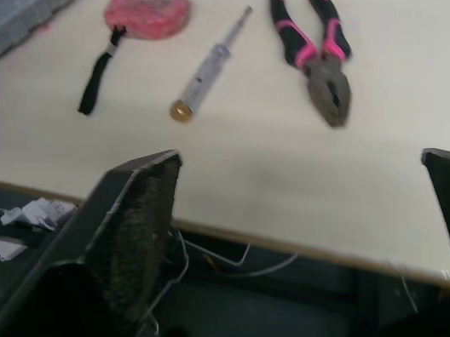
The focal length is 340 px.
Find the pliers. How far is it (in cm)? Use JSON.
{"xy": [330, 91], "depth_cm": 22.1}
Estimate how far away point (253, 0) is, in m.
0.295
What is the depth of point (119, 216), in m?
0.064
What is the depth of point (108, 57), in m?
0.237
